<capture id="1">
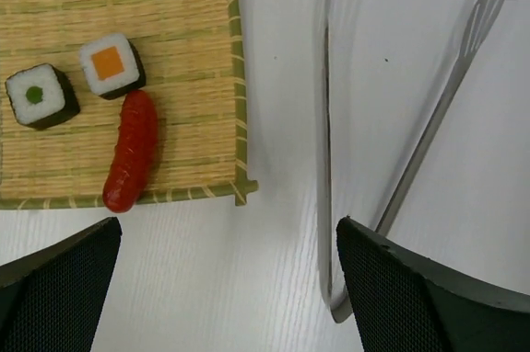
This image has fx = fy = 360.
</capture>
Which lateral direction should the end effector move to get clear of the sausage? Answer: right
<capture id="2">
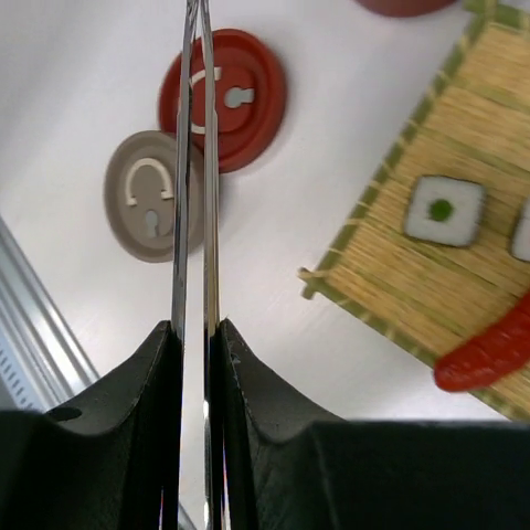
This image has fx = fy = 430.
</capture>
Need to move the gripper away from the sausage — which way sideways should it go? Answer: left
